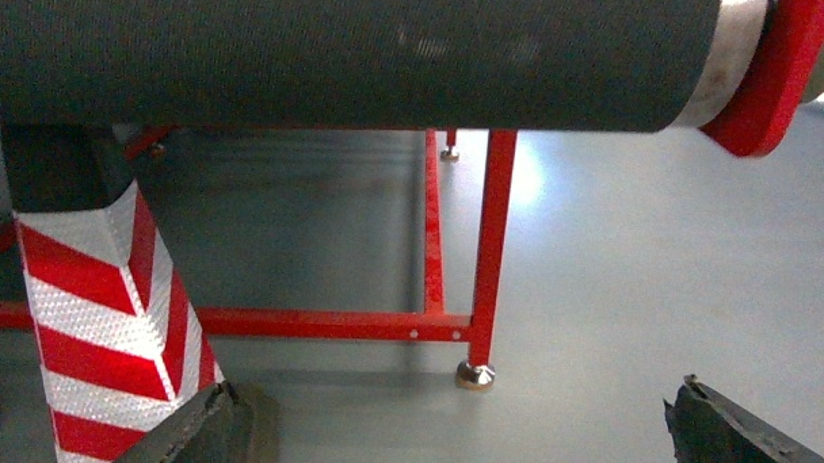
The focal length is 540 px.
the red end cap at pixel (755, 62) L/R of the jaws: right
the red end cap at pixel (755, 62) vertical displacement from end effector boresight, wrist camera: up by 3.4 centimeters
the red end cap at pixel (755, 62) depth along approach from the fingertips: 16.9 centimeters
